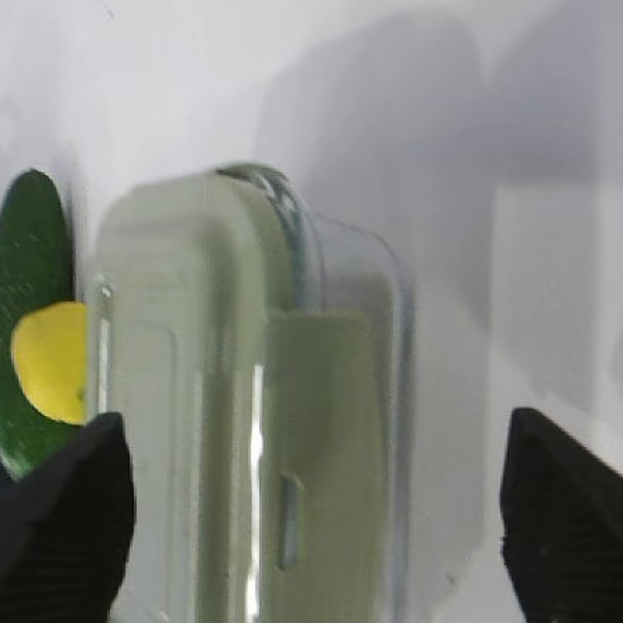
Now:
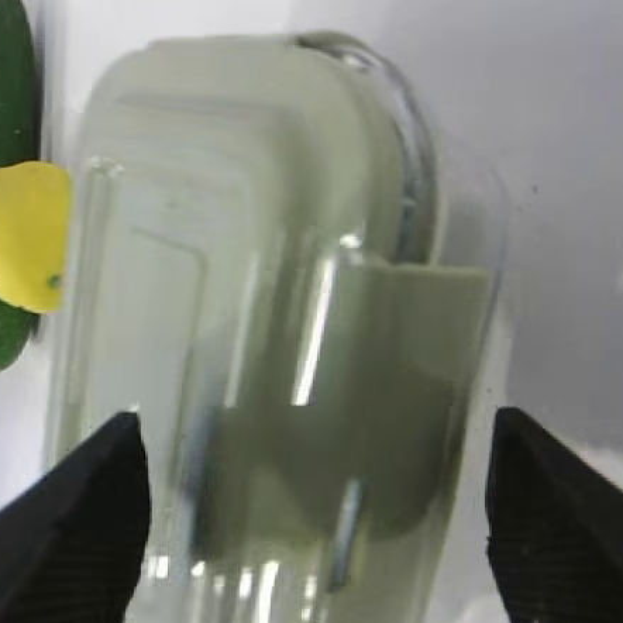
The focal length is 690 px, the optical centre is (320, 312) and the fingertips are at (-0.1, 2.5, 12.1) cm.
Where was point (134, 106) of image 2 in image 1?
[123, 234]
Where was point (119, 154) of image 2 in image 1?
[115, 270]
